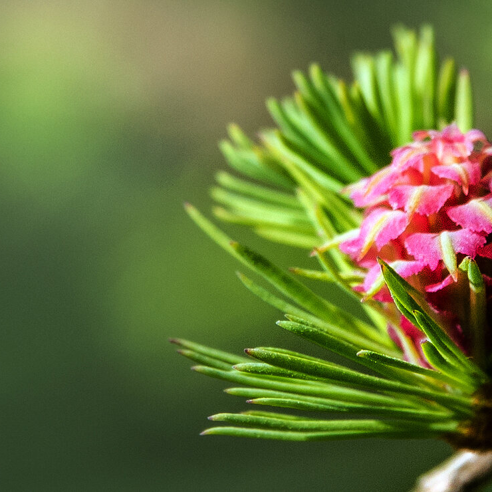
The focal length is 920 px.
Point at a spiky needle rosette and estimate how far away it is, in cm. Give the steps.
Location: (396, 250)
Opposite edges: (268, 434), (468, 75)
Size in the image = √((468 - 268)² + (434 - 75)²) = 411 px
Physical size ≈ 2.5 cm
Depth = focal length × physical size / size in the image = 920 × 2.5 / 411 = 5.6 cm
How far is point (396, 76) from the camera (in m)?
0.074
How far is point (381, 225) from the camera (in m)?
0.053
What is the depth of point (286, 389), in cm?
5.3
